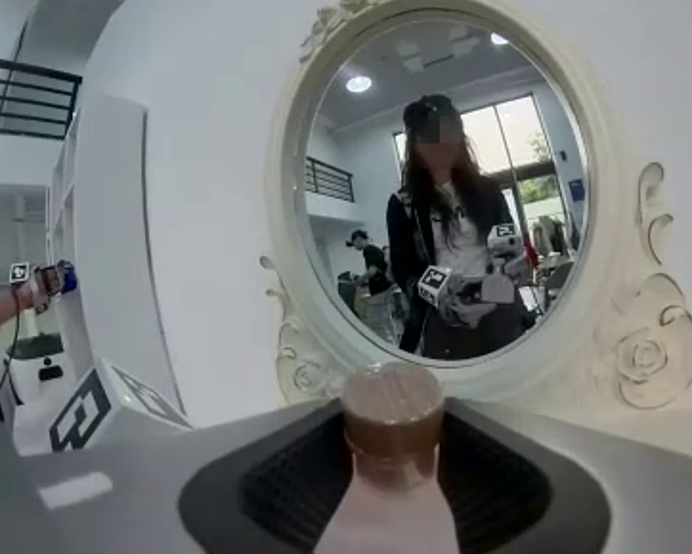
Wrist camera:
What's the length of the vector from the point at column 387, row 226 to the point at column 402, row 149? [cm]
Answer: 12 centimeters
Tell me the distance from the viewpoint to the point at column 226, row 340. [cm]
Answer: 68 centimeters
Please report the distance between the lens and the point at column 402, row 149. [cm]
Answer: 40 centimeters
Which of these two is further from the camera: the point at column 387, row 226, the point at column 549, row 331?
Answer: The point at column 387, row 226
